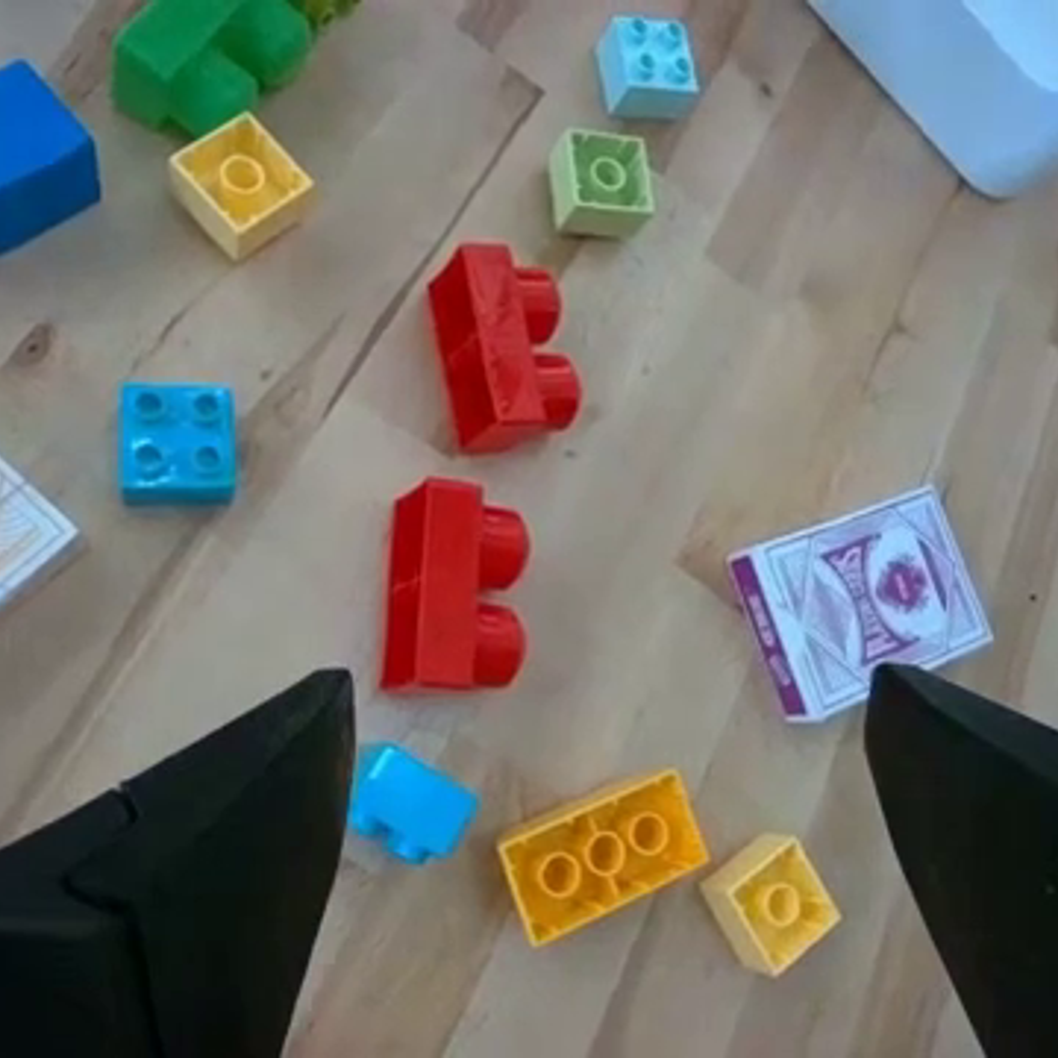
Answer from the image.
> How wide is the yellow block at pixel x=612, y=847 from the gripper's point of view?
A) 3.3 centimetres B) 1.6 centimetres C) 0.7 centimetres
A)
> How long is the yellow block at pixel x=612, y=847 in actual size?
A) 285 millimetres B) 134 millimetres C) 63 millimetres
C)
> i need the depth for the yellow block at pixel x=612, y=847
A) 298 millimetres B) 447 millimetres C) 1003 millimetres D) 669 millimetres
A)
